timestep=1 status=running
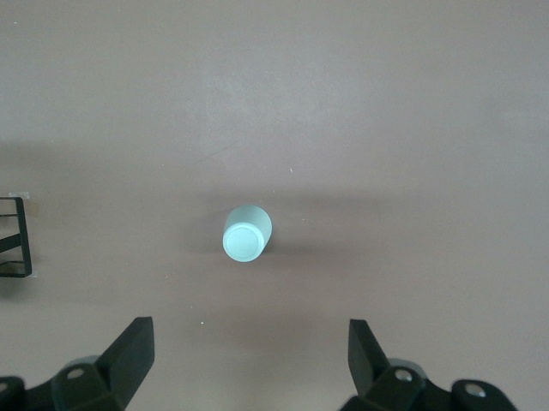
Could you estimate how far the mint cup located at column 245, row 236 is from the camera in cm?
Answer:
Close to 44.7 cm.
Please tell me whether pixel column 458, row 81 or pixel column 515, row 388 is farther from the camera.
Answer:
Pixel column 515, row 388 lies farther out.
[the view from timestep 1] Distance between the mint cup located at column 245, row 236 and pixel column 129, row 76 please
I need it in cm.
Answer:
~29.5 cm
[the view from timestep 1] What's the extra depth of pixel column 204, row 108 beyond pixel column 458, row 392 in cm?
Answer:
40.0 cm more distance.
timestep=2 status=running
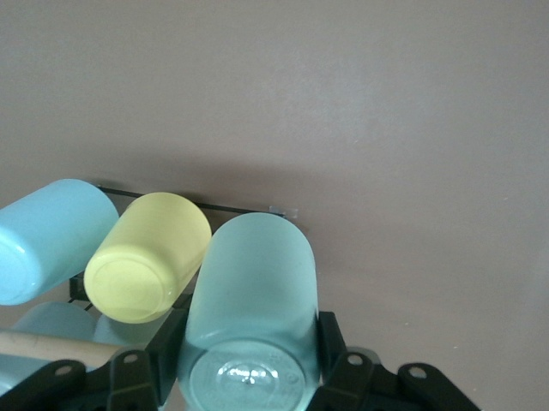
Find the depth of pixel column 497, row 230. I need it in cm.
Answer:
Close to 35.9 cm.
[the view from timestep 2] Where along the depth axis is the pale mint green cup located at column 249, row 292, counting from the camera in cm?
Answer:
It's about 13.5 cm away.
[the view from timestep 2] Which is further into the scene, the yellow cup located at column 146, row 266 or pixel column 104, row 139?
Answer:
Pixel column 104, row 139, it's more distant.
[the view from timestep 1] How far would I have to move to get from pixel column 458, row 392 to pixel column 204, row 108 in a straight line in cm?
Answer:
Roughly 47.6 cm.
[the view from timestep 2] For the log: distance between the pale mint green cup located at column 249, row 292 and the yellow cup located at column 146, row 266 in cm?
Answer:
My estimate is 9.5 cm.
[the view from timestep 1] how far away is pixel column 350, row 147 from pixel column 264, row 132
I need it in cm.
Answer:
13.3 cm
